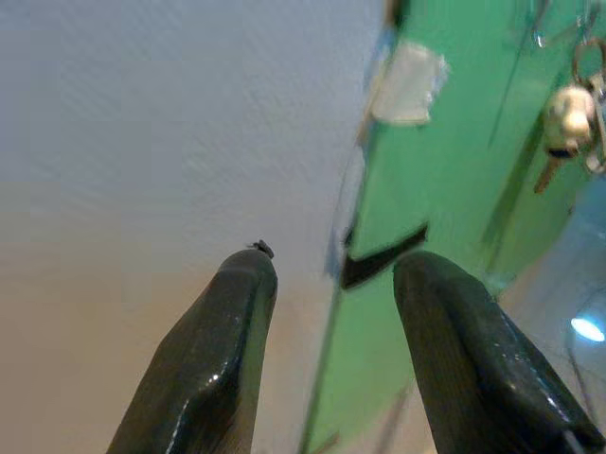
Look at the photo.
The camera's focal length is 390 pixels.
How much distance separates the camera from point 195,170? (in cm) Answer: 10.9 cm
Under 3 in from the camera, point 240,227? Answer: no
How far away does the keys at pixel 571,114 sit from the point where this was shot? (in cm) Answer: 24.4 cm
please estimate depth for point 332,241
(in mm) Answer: 170 mm
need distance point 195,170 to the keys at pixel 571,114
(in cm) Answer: 24.8 cm
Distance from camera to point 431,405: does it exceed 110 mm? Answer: no
